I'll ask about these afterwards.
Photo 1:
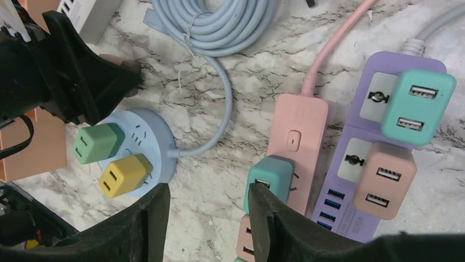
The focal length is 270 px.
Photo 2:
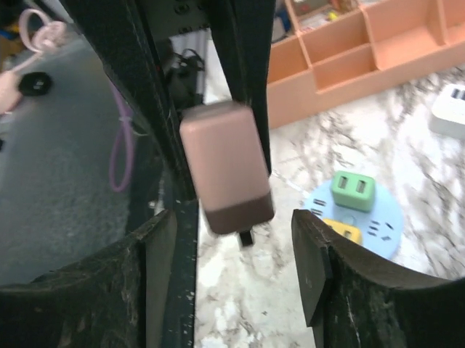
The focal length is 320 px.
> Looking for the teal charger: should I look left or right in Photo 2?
right
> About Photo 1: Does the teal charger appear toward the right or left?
right
